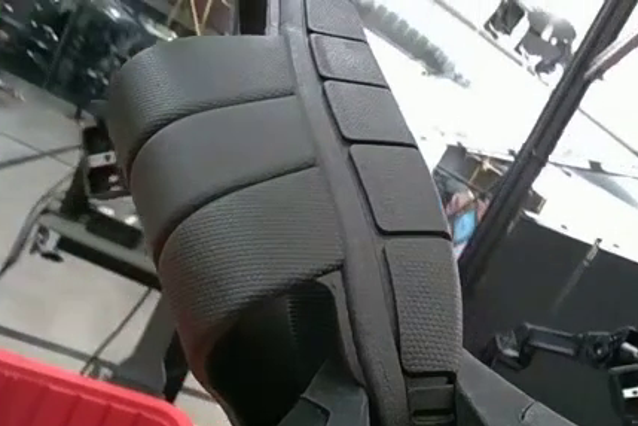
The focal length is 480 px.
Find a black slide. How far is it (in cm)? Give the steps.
Location: (287, 201)
Edges: (179, 329), (450, 238)
Apparent span = sqrt((450 - 179)^2 + (329 - 238)^2) = 286 px
Actual span ≈ 5.8 cm
Depth = focal length * actual span / apparent span = 480 * 5.8 / 286 = 9.7 cm
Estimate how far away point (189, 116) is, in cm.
9.8
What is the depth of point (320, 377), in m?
0.08
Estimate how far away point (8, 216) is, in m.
3.28
